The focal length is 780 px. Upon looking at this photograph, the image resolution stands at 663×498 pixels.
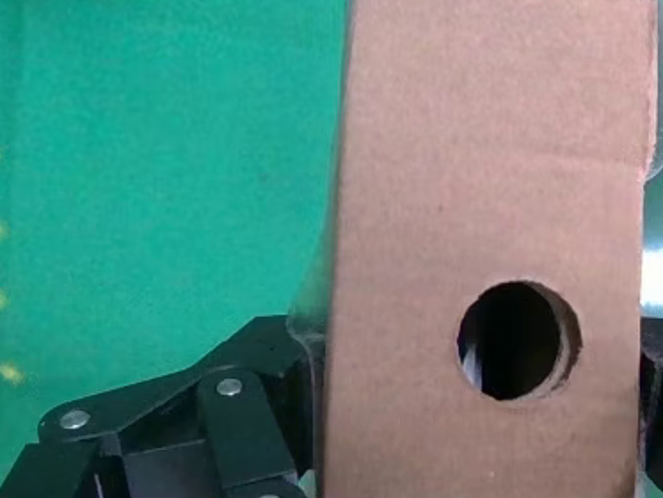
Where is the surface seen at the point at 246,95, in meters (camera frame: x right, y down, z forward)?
(-0.064, -0.119, 0.616)

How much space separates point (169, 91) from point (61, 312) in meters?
0.179

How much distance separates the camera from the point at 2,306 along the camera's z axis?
0.541 meters

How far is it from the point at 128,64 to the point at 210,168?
0.095 meters

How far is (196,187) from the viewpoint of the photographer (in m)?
0.593

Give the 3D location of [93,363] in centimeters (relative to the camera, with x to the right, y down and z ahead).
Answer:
(-16.1, 7.9, 55.2)

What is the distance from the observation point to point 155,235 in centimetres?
57.8

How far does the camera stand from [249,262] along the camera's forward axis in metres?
0.594

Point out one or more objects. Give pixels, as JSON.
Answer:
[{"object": "box", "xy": [498, 152]}]

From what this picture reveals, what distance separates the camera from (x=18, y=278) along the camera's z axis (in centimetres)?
54.7

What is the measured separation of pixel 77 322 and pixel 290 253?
15.8cm

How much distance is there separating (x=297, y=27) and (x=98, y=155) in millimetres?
188

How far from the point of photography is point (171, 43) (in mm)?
606

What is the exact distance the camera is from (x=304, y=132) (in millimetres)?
623

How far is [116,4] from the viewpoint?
60.0 cm
